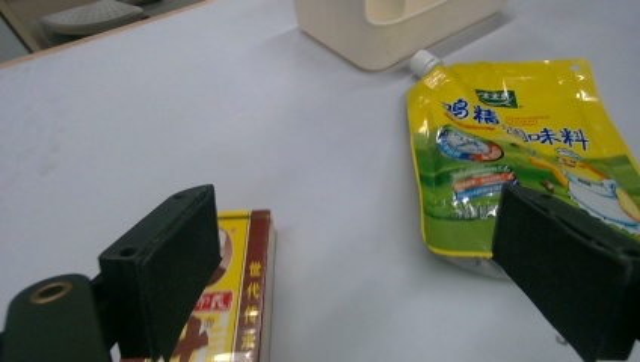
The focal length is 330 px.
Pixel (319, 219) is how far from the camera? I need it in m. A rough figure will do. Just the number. 0.20
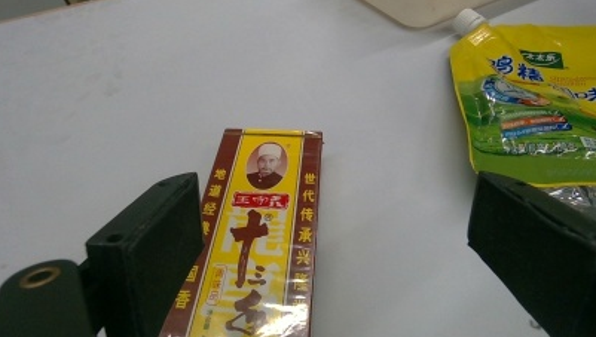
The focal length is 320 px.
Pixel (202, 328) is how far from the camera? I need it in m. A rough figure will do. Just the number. 0.12
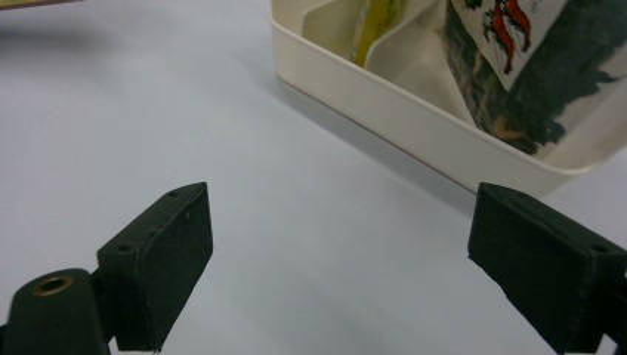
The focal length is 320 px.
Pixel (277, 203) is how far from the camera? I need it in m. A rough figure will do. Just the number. 0.19
